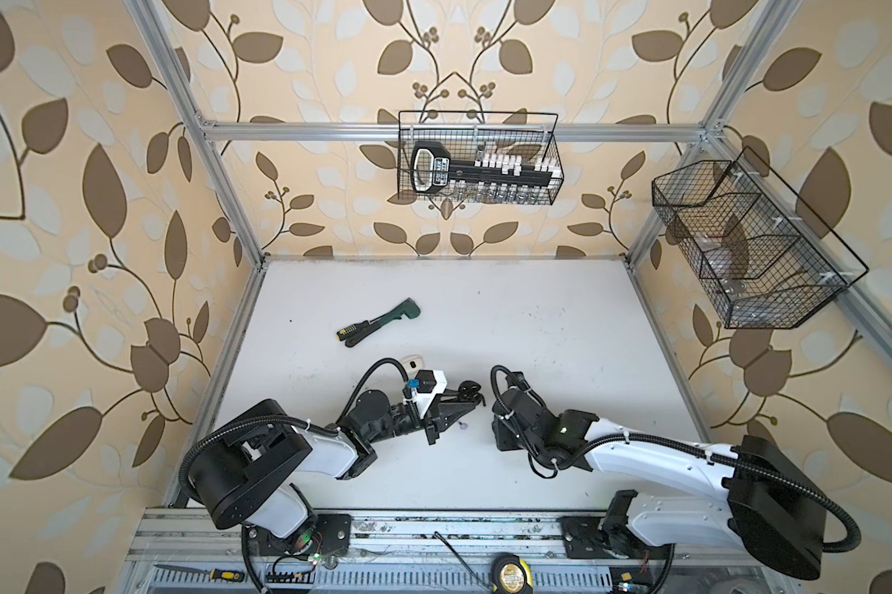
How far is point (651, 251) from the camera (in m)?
1.195
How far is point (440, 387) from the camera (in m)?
0.663
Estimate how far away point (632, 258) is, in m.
1.232
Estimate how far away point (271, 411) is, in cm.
50.4
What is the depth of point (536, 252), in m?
1.244
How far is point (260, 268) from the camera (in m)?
1.238
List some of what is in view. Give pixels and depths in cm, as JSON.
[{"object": "green black rivet tool", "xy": [409, 310], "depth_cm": 108.6}]
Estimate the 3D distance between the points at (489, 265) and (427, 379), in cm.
63.5
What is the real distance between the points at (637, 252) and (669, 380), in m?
0.423
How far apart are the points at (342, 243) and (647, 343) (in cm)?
90.7
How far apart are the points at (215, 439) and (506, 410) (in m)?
0.420
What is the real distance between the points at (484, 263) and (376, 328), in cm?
40.5
